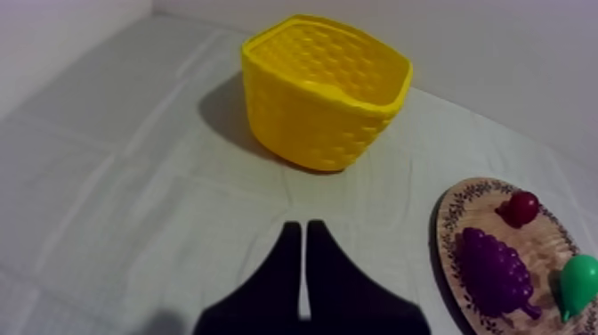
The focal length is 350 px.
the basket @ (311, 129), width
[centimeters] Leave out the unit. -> 18.2
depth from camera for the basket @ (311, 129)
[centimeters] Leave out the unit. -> 36.1
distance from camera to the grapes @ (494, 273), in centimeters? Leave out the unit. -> 30.9
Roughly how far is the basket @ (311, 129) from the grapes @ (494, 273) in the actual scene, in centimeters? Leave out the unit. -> 25.0
